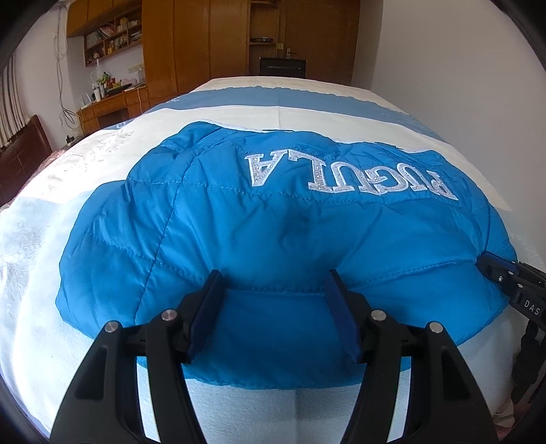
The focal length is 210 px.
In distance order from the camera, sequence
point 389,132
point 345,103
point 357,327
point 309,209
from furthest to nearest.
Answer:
point 345,103 > point 389,132 > point 309,209 > point 357,327

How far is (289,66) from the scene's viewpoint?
4.938 ft

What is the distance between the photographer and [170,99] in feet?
5.475

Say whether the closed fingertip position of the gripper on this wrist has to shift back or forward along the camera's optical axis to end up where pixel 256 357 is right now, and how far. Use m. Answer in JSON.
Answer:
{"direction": "back", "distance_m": 0.042}

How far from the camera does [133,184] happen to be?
159 mm

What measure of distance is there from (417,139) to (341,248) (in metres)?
0.475

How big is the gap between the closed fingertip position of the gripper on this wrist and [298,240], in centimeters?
2.8

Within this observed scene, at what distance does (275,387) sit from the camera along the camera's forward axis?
0.081 metres

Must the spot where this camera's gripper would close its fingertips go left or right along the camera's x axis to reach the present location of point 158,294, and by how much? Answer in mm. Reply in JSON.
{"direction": "left", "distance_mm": 67}

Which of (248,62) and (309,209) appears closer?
(309,209)

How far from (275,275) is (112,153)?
0.371 m

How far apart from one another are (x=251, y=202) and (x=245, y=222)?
0.057 feet

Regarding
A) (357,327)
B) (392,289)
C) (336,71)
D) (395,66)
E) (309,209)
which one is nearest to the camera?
(357,327)

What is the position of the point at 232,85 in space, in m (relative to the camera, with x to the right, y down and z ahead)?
(-0.164, -0.544, 0.692)

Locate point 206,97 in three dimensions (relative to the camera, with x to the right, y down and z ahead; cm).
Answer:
(-20.0, -37.0, 51.9)

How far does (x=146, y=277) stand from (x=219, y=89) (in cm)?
71.9

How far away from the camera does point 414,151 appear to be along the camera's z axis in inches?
13.25

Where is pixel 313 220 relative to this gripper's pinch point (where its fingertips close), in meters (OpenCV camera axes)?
(0.027, -0.036, 0.012)

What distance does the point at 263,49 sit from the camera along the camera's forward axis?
160.5 cm

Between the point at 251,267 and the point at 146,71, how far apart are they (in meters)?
2.368

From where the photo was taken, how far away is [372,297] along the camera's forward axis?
0.109 meters

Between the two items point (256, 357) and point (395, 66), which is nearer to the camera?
point (256, 357)

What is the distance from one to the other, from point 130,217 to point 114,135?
1.290 feet

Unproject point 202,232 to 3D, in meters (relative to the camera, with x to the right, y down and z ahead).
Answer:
(-0.046, 0.006, 0.129)

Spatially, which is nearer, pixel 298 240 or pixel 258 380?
pixel 258 380

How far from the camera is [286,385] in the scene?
0.081 meters

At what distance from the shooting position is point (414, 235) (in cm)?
12.5
